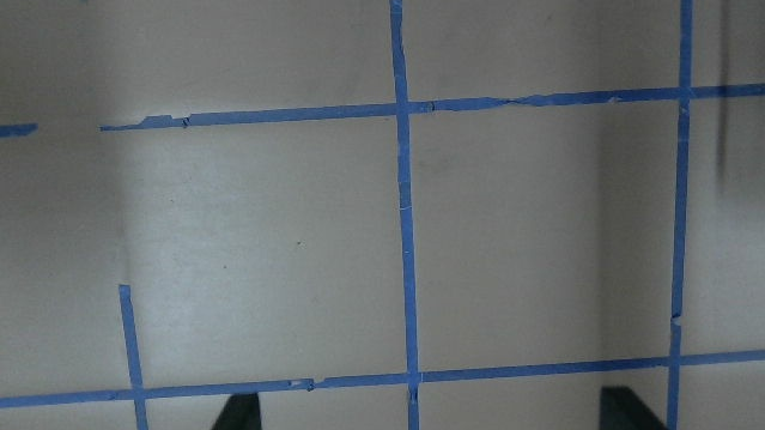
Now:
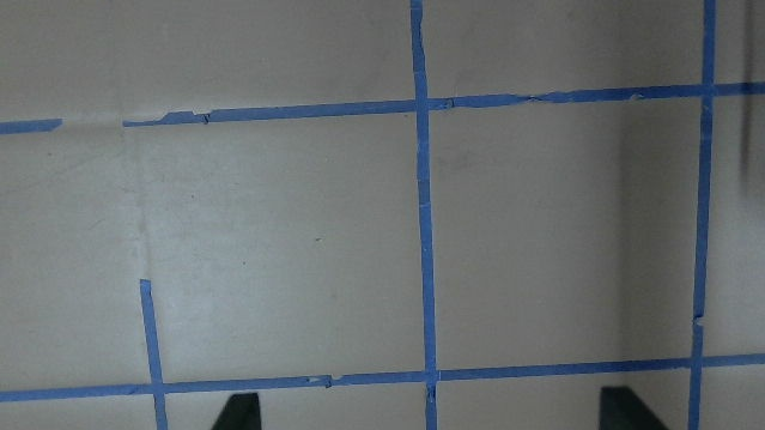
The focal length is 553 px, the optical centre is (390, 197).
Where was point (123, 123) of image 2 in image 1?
[102, 128]
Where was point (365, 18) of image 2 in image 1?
[345, 21]
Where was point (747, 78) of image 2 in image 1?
[723, 81]
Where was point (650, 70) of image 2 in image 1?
[628, 73]
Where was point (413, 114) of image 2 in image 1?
[394, 117]
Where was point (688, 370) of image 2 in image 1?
[667, 369]
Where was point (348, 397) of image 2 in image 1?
[331, 399]
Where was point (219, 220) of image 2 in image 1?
[199, 225]
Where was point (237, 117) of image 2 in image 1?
[217, 121]
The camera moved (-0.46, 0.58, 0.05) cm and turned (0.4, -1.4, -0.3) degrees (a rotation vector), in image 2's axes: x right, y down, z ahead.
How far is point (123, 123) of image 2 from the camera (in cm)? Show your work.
Match in image 1: (102, 128)
Lens distortion: small
Corrected for the turn = (102, 128) rotated by (-0.4, 1.4, 0.3) degrees = (120, 131)
Shift in y = 131 - 123 = 8 px, too small to triangulate
Depth by eye ≈ 46.2 cm
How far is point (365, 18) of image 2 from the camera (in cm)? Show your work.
Match in image 1: (345, 21)
Lens distortion: small
Corrected for the turn = (345, 21) rotated by (-0.4, 1.4, 0.3) degrees = (360, 25)
Shift in y = 25 - 18 = 7 px, too small to triangulate
Depth by eye ≈ 45.1 cm
